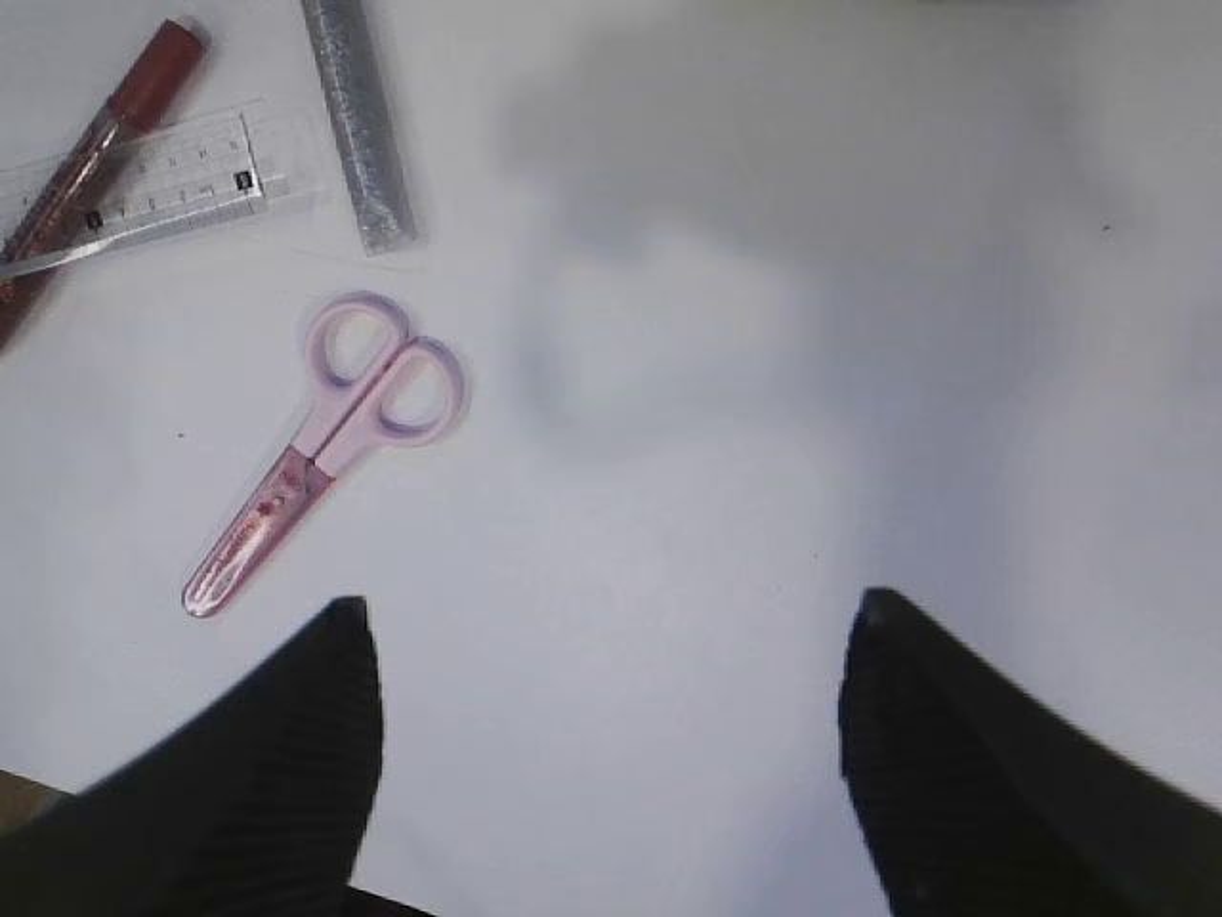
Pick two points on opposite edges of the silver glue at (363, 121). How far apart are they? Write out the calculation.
Physical size ≈ 1.8 cm
Edge pixels: (332, 129), (389, 115)
Apparent size = √((389 - 332)² + (129 - 115)²) = 59 px
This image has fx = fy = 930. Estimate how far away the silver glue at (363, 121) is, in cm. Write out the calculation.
Distance from the camera = focal length × physical size / apparent size = 930 × 1.8 / 59 = 28.4 cm
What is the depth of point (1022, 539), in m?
0.29
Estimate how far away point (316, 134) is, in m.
0.29
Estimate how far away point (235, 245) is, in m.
0.30
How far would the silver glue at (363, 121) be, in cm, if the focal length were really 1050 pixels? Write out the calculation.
Distance from the camera = focal length × physical size / apparent size = 1050 × 1.8 / 59 = 32.0 cm
